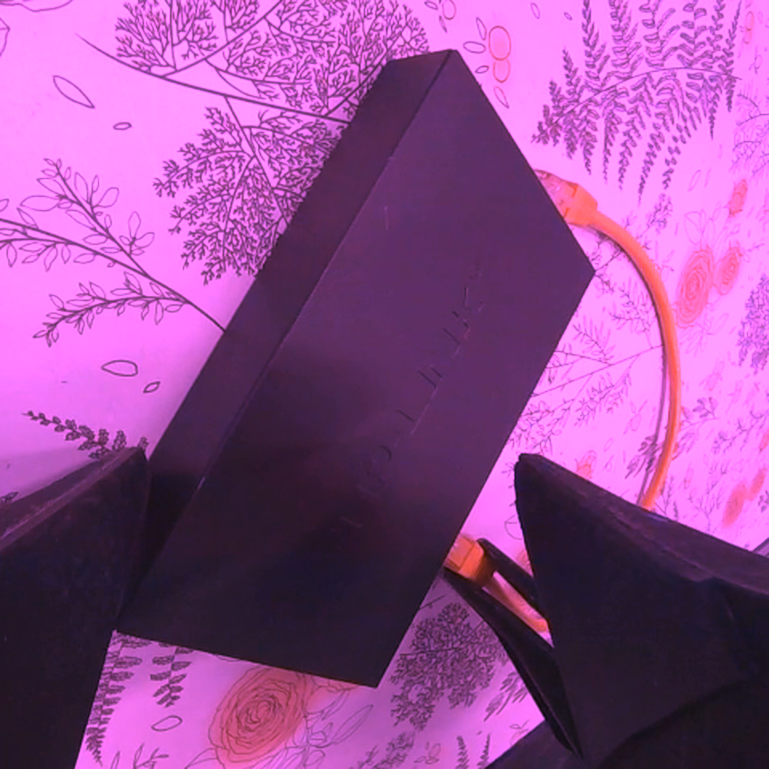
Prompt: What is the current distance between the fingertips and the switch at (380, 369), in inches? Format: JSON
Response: {"estimate_in": 1}

